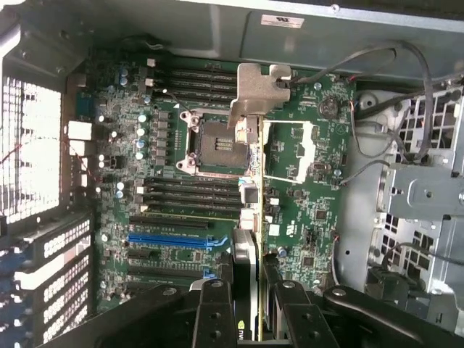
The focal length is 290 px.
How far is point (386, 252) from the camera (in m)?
0.339
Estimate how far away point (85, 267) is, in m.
0.317
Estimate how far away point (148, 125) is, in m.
0.319
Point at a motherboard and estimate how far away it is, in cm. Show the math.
Position in the image: (181, 184)
Edges: (96, 181), (338, 195)
Size in pixels = sqrt((338 - 96)^2 + (195 - 181)^2) = 242 px
True size: about 28.1 cm
Distance from the camera = focal length * true size / size in pixels = 290 * 28.1 / 242 = 33.7 cm
